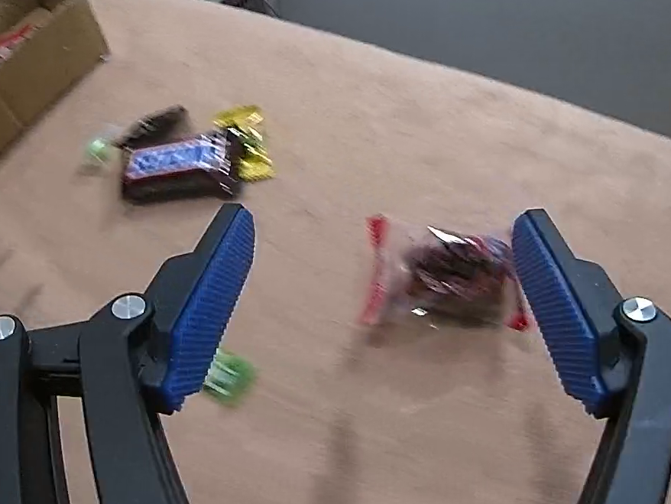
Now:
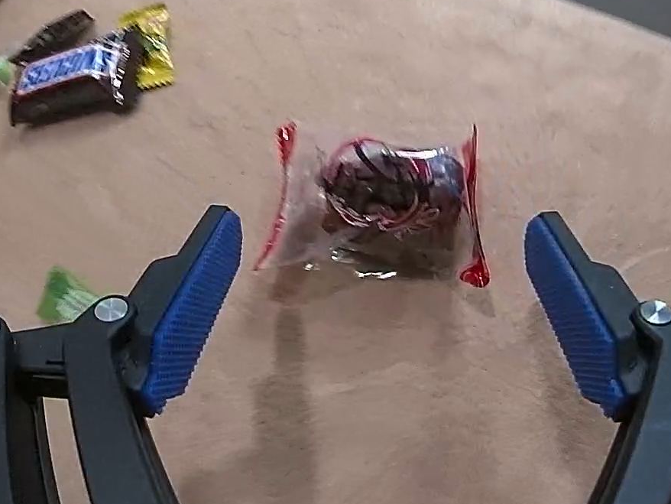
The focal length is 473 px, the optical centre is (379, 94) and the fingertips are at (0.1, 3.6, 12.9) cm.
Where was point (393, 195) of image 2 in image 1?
[464, 269]
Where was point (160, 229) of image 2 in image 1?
[274, 296]
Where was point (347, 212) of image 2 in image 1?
[431, 282]
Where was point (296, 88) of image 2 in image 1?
[379, 185]
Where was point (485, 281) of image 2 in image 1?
[525, 327]
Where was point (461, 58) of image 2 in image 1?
[504, 161]
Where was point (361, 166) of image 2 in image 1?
[441, 248]
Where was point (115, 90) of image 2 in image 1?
[222, 181]
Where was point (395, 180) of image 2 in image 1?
[465, 259]
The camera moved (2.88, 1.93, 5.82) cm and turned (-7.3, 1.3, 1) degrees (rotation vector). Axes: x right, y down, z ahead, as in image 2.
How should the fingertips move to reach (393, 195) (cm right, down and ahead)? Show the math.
Match in image 1: (464, 269)
Lens distortion: too large to triangulate
Depth ≈ 13.6 cm
Right of the camera = (x − centre x) × depth ÷ focal length = (393 − 379) × 13.6 ÷ 473 = 0.4 cm
Down from the camera = (y − centre y) × depth ÷ focal length = (195 − 94) × 13.6 ÷ 473 = 2.9 cm
From the fingertips = (right, down, depth) − fingertips = (0.4, 2.9, 13.6) − (0.1, 3.6, 12.9) = (0.3, -0.7, 0.7) cm
Between the fingers? maybe
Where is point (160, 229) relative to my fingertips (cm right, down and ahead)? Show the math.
Match in image 1: (274, 296)
Lens distortion: too large to triangulate
Depth ≈ 16.2 cm
Right of the camera ≈ -8.4 cm
Down from the camera ≈ 5.2 cm
From the fingertips = (right, down, depth) − fingertips = (-8.4, 5.2, 16.2) − (0.1, 3.6, 12.9) = (-8.5, 1.6, 3.3) cm
Between the fingers? no
